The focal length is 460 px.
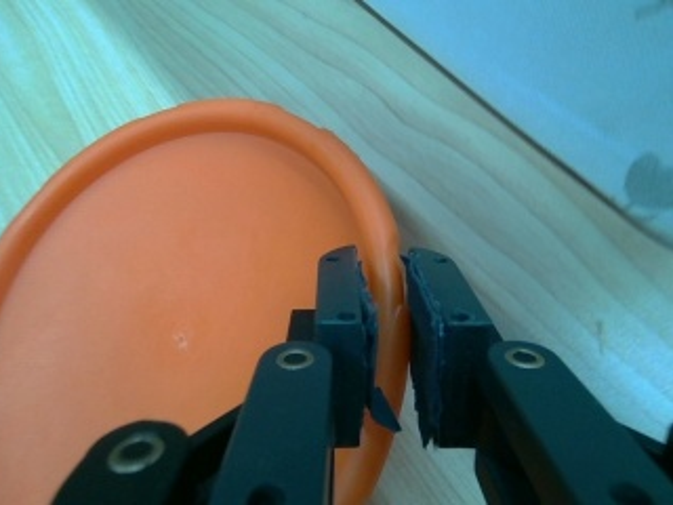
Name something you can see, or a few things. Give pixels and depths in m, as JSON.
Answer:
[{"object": "orange plate", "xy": [162, 306], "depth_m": 0.140}]

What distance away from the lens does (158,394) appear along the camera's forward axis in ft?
0.409

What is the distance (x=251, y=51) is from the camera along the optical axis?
0.637 ft

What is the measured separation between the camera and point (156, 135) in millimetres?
166

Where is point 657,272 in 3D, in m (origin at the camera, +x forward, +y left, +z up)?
(0.138, -0.099, -0.006)

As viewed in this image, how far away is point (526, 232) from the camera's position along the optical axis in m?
0.149

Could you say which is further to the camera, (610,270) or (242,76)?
(242,76)

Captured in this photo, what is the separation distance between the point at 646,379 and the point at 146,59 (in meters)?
0.222

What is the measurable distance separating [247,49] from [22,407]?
155 millimetres

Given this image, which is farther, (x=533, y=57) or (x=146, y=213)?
(x=146, y=213)

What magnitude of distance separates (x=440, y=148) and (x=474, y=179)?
1.7cm

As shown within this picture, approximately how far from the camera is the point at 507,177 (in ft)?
0.515

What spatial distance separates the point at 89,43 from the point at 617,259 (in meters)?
0.234

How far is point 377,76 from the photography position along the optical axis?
18.0cm

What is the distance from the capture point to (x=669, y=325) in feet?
0.436

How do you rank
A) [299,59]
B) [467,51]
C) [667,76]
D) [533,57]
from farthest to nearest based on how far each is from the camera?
[299,59]
[467,51]
[533,57]
[667,76]

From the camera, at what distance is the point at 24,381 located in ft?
0.449

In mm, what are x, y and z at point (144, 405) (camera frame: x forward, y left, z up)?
(124, 52, -41)
